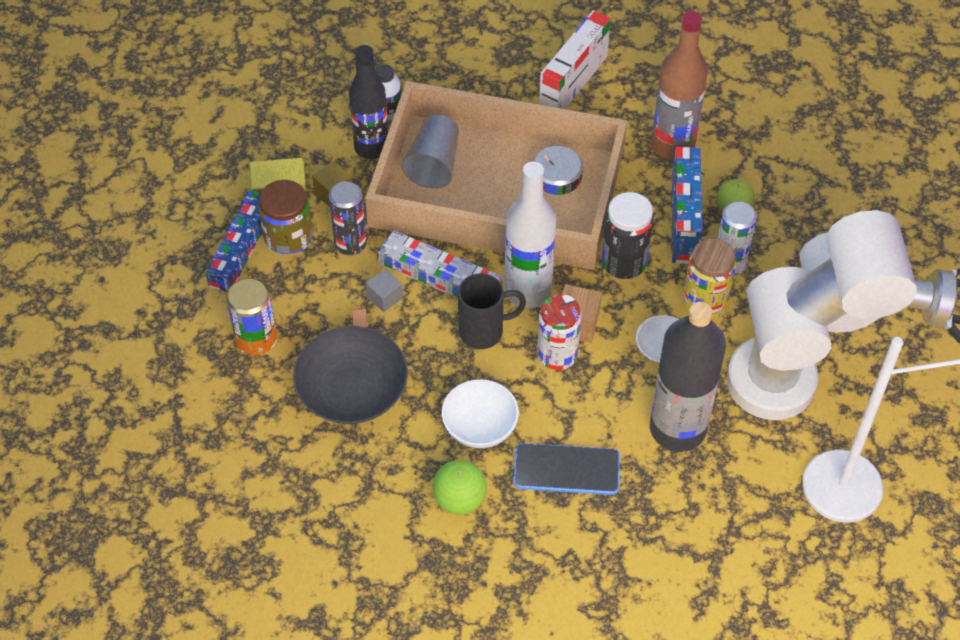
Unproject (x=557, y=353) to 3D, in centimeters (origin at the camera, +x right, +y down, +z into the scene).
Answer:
(11.8, 5.1, 254.5)

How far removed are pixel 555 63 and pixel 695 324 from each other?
71.5 cm

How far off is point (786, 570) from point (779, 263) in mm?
548

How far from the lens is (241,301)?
251.4 cm

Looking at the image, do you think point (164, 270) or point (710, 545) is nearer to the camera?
point (710, 545)

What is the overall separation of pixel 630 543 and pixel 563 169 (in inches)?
26.52

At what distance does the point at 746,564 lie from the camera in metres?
2.406

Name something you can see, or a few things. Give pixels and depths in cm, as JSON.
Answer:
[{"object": "bowl", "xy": [480, 413], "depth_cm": 254.2}, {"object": "block", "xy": [384, 290], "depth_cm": 262.4}]

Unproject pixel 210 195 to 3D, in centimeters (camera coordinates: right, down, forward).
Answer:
(-45.0, -20.8, 278.3)

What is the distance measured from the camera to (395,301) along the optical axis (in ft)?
8.706

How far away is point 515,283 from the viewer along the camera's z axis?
261.1cm

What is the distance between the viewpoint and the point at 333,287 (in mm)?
2678

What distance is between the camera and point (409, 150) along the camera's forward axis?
2.748 metres

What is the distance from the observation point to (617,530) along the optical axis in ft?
7.992

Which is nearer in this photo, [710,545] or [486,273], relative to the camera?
[710,545]

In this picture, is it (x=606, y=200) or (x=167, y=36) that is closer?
(x=606, y=200)

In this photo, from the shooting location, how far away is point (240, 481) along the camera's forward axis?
8.136ft

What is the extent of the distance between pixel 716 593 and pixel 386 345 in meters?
0.629
